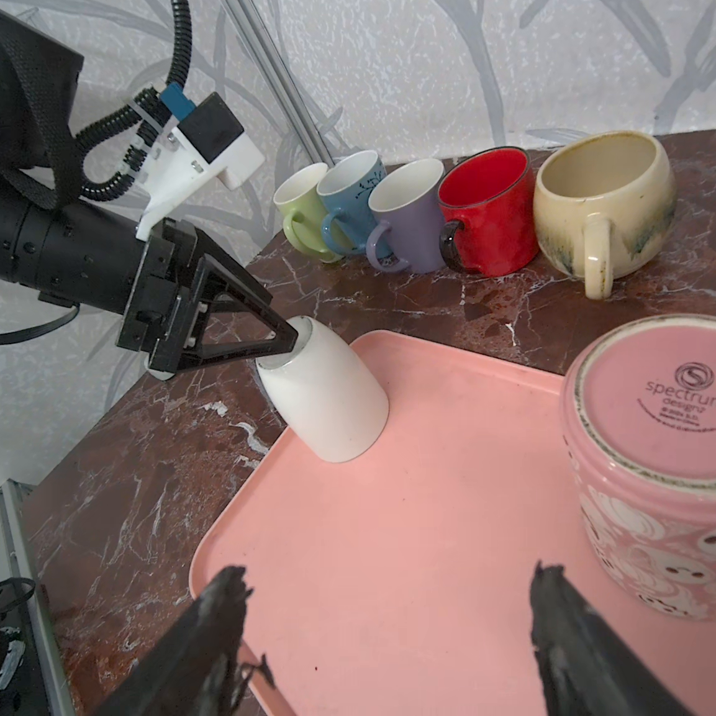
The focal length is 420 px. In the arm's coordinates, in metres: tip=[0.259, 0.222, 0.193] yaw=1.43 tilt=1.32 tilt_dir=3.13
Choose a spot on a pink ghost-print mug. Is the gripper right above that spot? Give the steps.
Pink ghost-print mug: at (698, 479)
Going straight down, the gripper lands: below the picture
Error right in the picture: about 0.083 m
Error up in the picture: about 0.039 m
Picture right, in the arm's axes = (cos(yaw), sin(yaw)) = (cos(1.43), sin(1.43)) = (0.140, 0.990)
Picture up, in the arm's axes = (-sin(yaw), cos(yaw)) = (-0.990, 0.140)
Move = error right * picture right + error up * picture up = 0.083 * (0.140, 0.990) + 0.039 * (-0.990, 0.140) = (-0.027, 0.088) m
New position = tip + move = (0.259, 0.222) + (-0.027, 0.088) = (0.232, 0.310) m
Length of the move = sqrt((-0.027)^2 + 0.088^2) = 0.092 m
Lined up (within 0.02 m)? 0.092 >= 0.02, so no
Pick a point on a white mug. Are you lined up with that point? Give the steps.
White mug: at (325, 399)
Going straight down, the gripper lands: below the picture
Error right in the picture: about -0.104 m
Error up in the picture: about 0.174 m
Picture right, in the arm's axes = (cos(yaw), sin(yaw)) = (cos(1.43), sin(1.43)) = (0.140, 0.990)
Picture up, in the arm's axes = (-sin(yaw), cos(yaw)) = (-0.990, 0.140)
Move = error right * picture right + error up * picture up = -0.104 * (0.140, 0.990) + 0.174 * (-0.990, 0.140) = (-0.187, -0.079) m
New position = tip + move = (0.259, 0.222) + (-0.187, -0.079) = (0.072, 0.143) m
Length of the move = sqrt((-0.187)^2 + (-0.079)^2) = 0.203 m
Lined up (within 0.02 m)? 0.203 >= 0.02, so no
